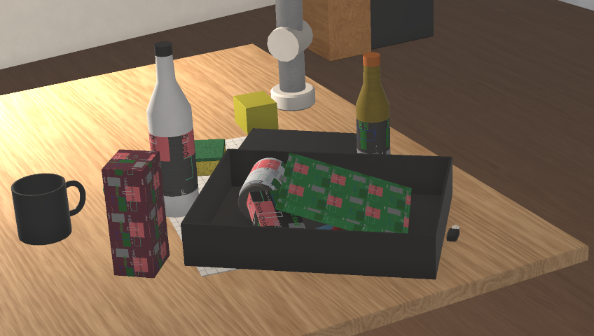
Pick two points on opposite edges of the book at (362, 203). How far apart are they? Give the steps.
Actual span ≈ 21.5 cm
Endpoints: (282, 180), (408, 217)
Apparent span = √((408 - 282)² + (217 - 180)²) = 131 px
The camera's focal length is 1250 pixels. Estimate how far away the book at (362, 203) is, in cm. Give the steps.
Distance from the camera = focal length · actual span / apparent span = 1250 · 21.5 / 131 = 205.2 cm
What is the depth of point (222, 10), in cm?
597.8
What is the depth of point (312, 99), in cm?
261.2
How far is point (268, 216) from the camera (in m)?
2.007
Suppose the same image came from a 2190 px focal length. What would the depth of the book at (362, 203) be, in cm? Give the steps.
Distance from the camera = focal length · actual span / apparent span = 2190 · 21.5 / 131 = 359.4 cm
